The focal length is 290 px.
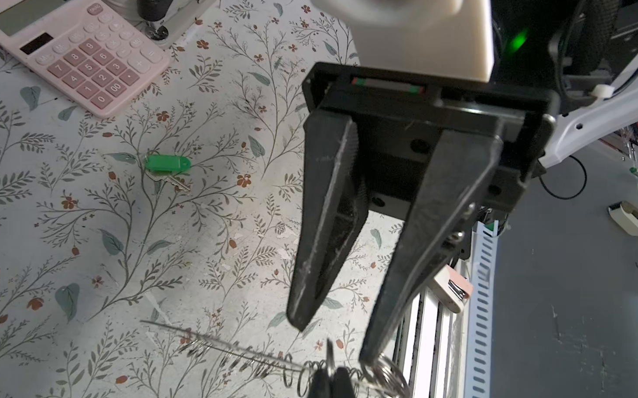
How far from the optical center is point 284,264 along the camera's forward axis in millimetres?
358

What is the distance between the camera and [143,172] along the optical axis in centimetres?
35.4

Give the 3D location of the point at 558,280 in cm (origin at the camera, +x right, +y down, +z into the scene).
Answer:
(39.7, 12.6, 46.5)

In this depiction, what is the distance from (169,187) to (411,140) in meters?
0.320

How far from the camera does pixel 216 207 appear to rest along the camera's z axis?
0.362 metres

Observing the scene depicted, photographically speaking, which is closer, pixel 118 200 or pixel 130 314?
pixel 130 314

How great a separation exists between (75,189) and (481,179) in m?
0.392

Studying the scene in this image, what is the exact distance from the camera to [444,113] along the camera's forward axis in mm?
108

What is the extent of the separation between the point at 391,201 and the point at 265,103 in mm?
334

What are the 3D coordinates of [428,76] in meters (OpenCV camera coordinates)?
(0.043, -0.044, 0.116)

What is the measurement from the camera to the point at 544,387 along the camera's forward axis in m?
0.388

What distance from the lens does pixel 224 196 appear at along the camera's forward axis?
0.369 m

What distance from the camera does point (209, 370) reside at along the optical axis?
29.6cm

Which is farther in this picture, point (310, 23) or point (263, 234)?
point (310, 23)

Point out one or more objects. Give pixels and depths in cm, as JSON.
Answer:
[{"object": "green-headed key", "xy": [168, 164], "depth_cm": 35.7}]

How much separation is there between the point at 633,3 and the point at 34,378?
51.6 centimetres

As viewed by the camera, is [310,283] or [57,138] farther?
[57,138]

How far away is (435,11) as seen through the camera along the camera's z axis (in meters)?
0.067
